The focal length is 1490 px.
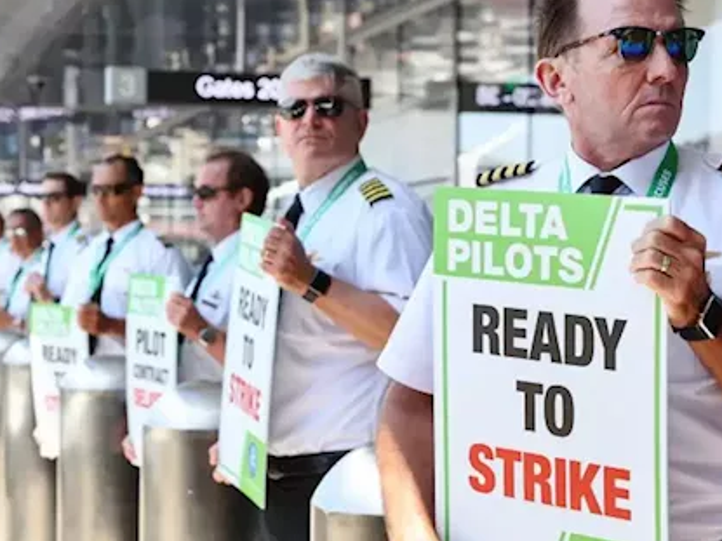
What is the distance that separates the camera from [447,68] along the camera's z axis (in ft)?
38.6

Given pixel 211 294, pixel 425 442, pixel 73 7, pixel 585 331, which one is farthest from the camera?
pixel 73 7

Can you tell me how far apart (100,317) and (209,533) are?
1360 mm

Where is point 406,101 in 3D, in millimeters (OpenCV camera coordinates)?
(376, -1405, 12460)

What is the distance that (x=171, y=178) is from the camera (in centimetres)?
1920

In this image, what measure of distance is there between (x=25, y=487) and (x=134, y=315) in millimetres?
1473

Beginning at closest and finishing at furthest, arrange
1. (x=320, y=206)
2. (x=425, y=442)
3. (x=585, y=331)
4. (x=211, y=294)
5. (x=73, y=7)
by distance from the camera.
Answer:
(x=585, y=331) < (x=425, y=442) < (x=320, y=206) < (x=211, y=294) < (x=73, y=7)

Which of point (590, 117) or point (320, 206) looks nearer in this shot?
point (590, 117)

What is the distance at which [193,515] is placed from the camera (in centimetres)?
351

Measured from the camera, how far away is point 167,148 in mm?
18719

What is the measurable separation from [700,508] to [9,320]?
5718 mm

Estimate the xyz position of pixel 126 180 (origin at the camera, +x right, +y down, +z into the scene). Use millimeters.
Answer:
(-800, -308, 5073)

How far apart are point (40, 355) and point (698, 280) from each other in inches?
148

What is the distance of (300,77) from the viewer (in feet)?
10.9

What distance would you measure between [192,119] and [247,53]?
366 cm

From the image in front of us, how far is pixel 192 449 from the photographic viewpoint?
353 centimetres

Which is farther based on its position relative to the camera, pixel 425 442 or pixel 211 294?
pixel 211 294

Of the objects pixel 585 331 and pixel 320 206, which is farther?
pixel 320 206

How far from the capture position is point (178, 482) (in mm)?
3534

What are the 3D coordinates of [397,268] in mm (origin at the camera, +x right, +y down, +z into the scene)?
(75, -4, 3066)

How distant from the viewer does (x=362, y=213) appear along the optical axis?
10.3 ft

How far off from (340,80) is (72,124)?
1621cm

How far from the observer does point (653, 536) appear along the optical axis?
1683 mm
